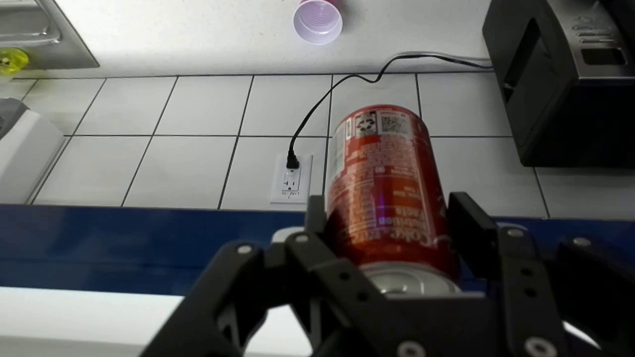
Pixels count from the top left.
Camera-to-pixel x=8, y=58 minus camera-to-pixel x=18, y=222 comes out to 57.5 cm.
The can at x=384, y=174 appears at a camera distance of 15.2 cm.
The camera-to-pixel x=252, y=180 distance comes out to 73.9 cm.
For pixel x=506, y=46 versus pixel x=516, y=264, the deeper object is pixel x=506, y=46.
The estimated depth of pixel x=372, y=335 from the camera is 7.3 cm.
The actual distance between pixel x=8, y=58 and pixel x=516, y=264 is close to 118.2 cm.
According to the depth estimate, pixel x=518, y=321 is 7.6 cm from the camera.
